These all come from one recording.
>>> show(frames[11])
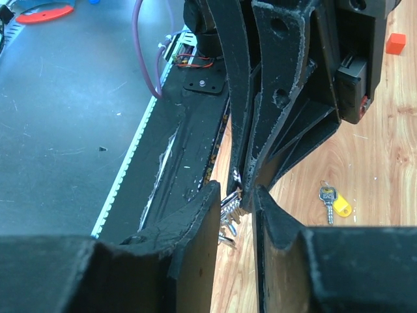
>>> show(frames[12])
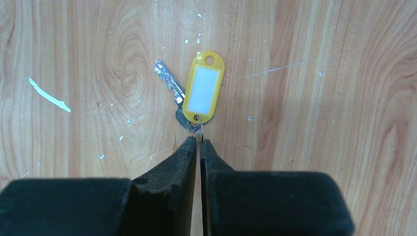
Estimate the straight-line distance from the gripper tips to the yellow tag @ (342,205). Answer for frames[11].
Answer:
~11.0 in
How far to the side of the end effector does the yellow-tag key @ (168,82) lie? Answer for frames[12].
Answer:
left by 0.8 in
